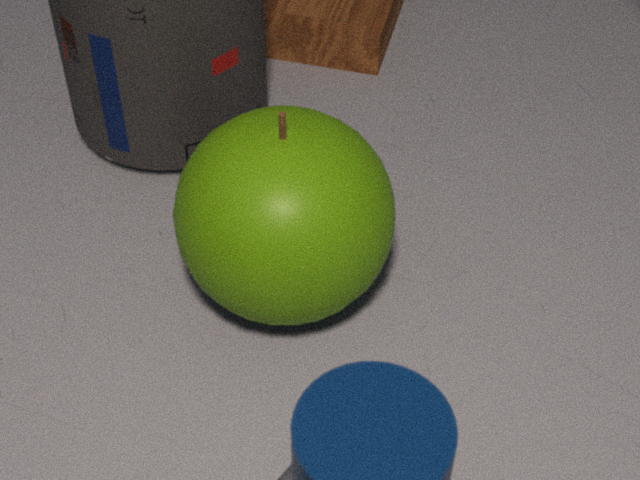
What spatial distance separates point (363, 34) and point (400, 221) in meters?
0.102

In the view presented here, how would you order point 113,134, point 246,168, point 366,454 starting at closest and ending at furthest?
point 366,454, point 246,168, point 113,134

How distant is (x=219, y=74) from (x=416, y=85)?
11.4cm

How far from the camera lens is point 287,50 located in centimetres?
47.8

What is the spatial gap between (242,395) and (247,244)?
0.059 m

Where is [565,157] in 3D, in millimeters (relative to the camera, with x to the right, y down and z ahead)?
(107, -36, 436)

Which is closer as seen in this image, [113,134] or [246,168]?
[246,168]

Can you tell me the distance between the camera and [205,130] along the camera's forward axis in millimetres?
410

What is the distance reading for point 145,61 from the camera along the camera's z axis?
1.244 feet

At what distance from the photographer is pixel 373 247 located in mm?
336

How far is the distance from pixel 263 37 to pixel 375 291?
0.119 m

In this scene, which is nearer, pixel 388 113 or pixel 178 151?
pixel 178 151

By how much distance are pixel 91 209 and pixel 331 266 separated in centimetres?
13.1

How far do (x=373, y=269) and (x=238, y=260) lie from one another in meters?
0.049

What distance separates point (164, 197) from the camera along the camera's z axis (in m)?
0.417

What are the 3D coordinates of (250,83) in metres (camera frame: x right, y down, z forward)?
(-0.029, -0.065, 0.415)

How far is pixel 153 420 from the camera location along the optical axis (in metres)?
0.342

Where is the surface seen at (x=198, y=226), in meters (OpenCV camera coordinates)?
(-0.040, -0.004, 0.331)

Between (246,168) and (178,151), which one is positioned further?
(178,151)

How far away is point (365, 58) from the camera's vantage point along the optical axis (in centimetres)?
47.0

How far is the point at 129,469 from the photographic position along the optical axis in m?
0.329

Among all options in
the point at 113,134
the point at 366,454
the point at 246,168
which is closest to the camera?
the point at 366,454

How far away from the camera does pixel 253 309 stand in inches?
13.35
